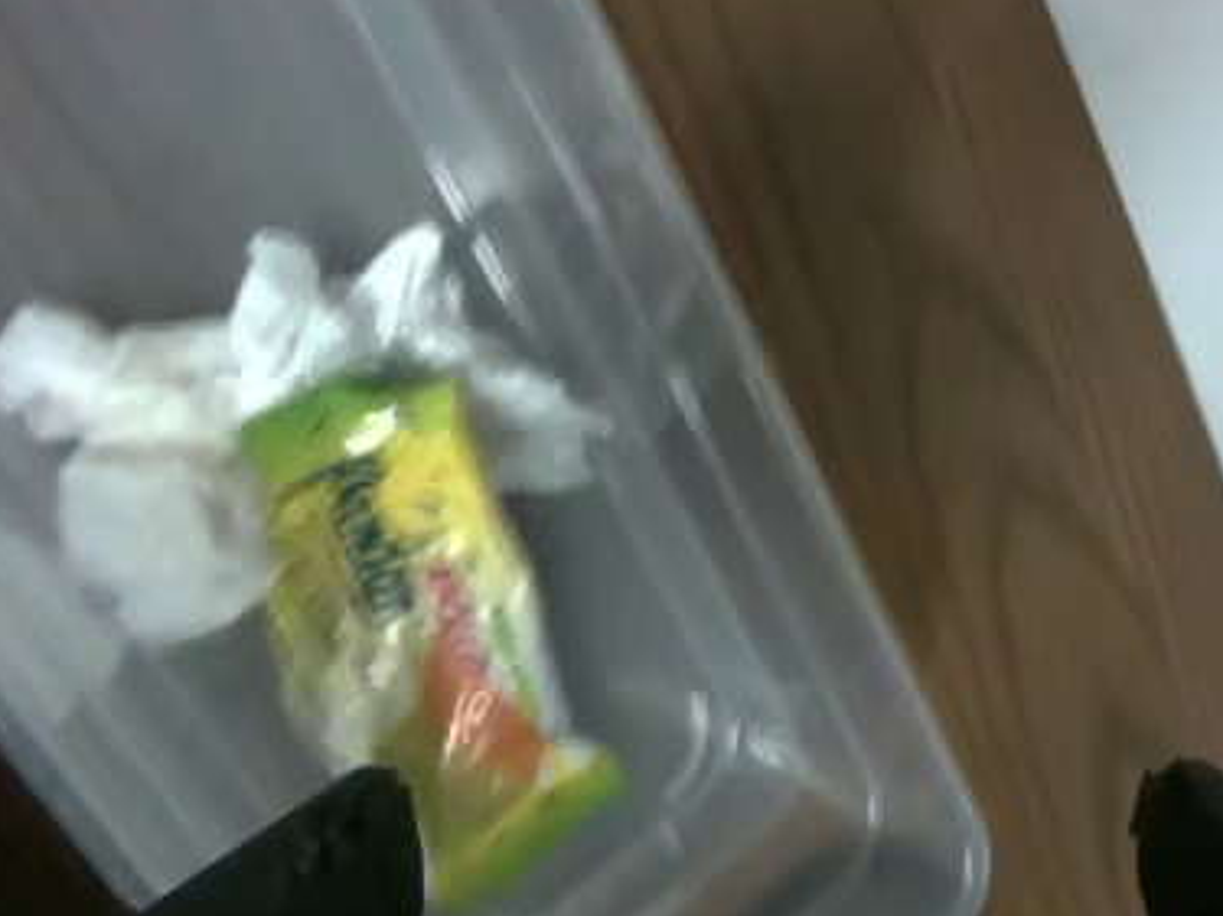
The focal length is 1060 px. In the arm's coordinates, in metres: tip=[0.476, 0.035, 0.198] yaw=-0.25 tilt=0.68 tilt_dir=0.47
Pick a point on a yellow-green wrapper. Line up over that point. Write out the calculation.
Yellow-green wrapper: pixel (406, 624)
Spot straight below the gripper: (375, 572)
Error right in the picture: about 0.007 m
Error up in the picture: about -0.013 m
Picture right, in the arm's axes = (cos(yaw), sin(yaw)) = (cos(-0.25), sin(-0.25)) = (0.969, -0.247)
Picture up, in the arm's axes = (-sin(yaw), cos(yaw)) = (0.247, 0.969)
Move = error right * picture right + error up * picture up = 0.007 * (0.969, -0.247) + (-0.013) * (0.247, 0.969) = (0.004, -0.014) m
Goal = tip + move = (0.476, 0.035) + (0.004, -0.014) = (0.480, 0.021) m
Distance to move = sqrt(0.004^2 + (-0.014)^2) = 0.015 m
Lined up before moving (within 0.02 m)? 0.015 < 0.02, so yes
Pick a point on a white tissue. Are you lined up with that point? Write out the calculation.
White tissue: pixel (145, 444)
Spot straight below the gripper: (375, 572)
Error right in the picture: about -0.045 m
Error up in the picture: about 0.029 m
Picture right, in the arm's axes = (cos(yaw), sin(yaw)) = (cos(-0.25), sin(-0.25)) = (0.969, -0.247)
Picture up, in the arm's axes = (-sin(yaw), cos(yaw)) = (0.247, 0.969)
Move = error right * picture right + error up * picture up = -0.045 * (0.969, -0.247) + 0.029 * (0.247, 0.969) = (-0.036, 0.039) m
Goal = tip + move = (0.476, 0.035) + (-0.036, 0.039) = (0.440, 0.074) m
Distance to move = sqrt((-0.036)^2 + 0.039^2) = 0.053 m
Lined up (within 0.02 m)? 0.053 >= 0.02, so no
